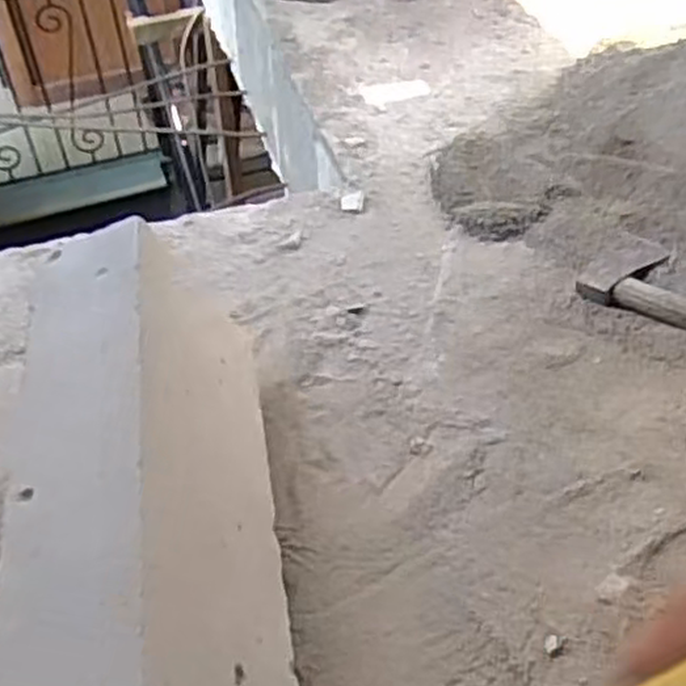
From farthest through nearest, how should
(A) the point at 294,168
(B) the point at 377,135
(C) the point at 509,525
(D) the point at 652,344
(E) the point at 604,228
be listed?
(A) the point at 294,168 > (B) the point at 377,135 > (E) the point at 604,228 > (D) the point at 652,344 > (C) the point at 509,525

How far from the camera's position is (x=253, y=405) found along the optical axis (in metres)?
0.81

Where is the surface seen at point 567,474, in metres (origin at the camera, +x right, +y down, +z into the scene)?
(0.215, 0.124, 0.800)

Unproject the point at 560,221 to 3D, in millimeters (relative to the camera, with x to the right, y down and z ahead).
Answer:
(272, -152, 1017)

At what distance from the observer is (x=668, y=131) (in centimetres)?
102.6

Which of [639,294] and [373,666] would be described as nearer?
[373,666]

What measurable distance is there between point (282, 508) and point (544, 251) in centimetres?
44.1

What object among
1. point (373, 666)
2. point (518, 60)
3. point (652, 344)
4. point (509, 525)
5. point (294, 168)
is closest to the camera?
point (373, 666)

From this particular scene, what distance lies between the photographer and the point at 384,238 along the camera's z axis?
1030 mm

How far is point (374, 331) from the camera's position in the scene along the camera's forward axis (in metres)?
0.93

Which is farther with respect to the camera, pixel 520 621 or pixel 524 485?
pixel 524 485

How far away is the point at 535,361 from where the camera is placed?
89.0cm

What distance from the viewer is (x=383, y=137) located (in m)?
1.17

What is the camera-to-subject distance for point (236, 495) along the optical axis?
2.241ft

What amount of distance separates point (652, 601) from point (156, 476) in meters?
0.42

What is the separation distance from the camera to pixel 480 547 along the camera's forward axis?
2.479 feet

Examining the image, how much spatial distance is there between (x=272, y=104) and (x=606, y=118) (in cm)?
68.6

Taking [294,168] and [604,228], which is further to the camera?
[294,168]

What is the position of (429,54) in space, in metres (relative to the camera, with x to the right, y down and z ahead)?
(0.138, -0.464, 1.307)

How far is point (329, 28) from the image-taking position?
1.39 m

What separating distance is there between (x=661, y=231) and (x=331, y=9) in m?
0.76

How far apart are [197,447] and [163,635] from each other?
0.17m

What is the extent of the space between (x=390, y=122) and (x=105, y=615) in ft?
2.83
